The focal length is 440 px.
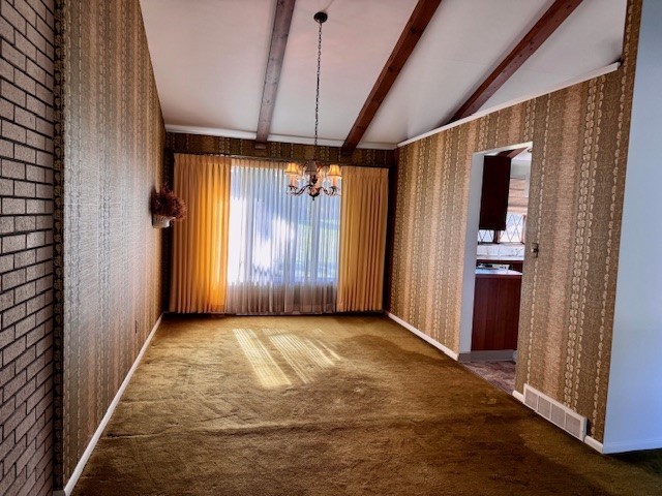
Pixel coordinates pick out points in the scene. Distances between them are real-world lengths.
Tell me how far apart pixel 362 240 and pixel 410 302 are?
44.9 inches

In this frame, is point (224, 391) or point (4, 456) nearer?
point (4, 456)

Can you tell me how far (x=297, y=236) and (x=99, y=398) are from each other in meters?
3.62

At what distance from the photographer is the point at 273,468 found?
2.41 metres

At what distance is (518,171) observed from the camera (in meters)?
6.89

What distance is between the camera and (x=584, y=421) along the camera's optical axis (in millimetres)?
2850

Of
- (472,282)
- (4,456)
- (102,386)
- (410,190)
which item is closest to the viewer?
(4,456)

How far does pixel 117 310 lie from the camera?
3.01 m

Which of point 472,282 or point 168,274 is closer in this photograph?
point 472,282

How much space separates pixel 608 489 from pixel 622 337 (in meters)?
0.87

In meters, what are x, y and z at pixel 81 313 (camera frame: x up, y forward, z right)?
(-0.33, 2.21, -1.26)

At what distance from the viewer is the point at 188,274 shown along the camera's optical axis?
221 inches

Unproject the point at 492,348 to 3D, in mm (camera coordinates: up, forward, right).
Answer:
(-1033, 4496, 1658)

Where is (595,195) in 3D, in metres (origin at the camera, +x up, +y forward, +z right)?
(0.34, 2.83, 1.70)

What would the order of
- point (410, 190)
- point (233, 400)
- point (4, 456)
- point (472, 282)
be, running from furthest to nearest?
point (410, 190)
point (472, 282)
point (233, 400)
point (4, 456)

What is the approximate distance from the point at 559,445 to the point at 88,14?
366 centimetres

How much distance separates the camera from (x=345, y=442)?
8.91ft

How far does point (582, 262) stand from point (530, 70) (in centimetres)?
217

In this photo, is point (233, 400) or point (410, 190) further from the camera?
point (410, 190)

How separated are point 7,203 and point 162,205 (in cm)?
291

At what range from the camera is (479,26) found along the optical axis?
11.8 feet

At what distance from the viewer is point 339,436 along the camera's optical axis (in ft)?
9.14

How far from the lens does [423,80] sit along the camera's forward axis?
4395mm
